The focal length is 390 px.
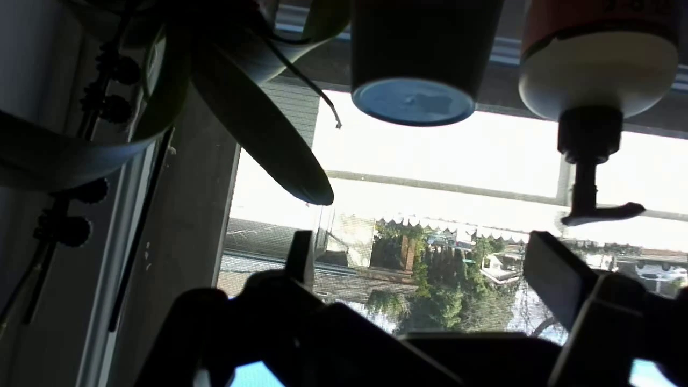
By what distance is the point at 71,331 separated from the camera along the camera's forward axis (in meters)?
0.245

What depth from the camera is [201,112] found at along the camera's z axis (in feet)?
0.928

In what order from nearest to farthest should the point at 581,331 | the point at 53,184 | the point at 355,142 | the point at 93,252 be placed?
the point at 581,331, the point at 53,184, the point at 93,252, the point at 355,142

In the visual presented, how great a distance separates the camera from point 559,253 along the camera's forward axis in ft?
0.442

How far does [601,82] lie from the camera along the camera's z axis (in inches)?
6.92

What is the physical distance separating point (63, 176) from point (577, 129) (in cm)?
21.0

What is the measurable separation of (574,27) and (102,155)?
7.64 inches

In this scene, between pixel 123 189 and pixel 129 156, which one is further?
pixel 123 189

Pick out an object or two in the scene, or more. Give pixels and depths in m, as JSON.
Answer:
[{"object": "cup", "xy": [413, 102], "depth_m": 0.168}]

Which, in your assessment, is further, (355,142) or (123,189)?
(355,142)

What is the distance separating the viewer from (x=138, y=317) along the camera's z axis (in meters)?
0.266

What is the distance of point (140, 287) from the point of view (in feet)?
0.873

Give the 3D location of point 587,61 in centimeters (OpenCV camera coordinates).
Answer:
(10.6, -5.9, 17.3)

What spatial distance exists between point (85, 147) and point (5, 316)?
84 millimetres

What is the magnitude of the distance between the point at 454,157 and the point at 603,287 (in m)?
0.376

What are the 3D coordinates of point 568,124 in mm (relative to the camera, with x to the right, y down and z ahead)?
(106, -34, 189)

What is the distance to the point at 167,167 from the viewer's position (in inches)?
10.84

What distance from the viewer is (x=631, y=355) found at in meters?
0.079
